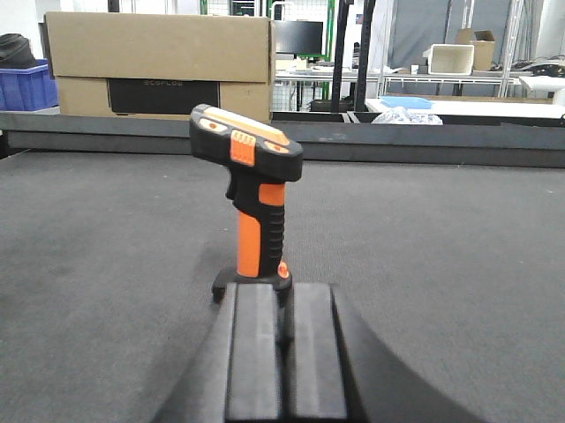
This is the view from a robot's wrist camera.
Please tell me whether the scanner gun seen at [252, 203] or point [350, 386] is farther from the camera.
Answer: The scanner gun seen at [252, 203]
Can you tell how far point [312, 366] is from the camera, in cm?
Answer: 9.0 cm
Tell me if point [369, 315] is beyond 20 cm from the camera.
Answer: Yes
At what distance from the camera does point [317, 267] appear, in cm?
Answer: 50.3 cm
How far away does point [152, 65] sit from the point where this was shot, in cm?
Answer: 96.8 cm
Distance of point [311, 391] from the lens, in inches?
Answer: 3.2 in
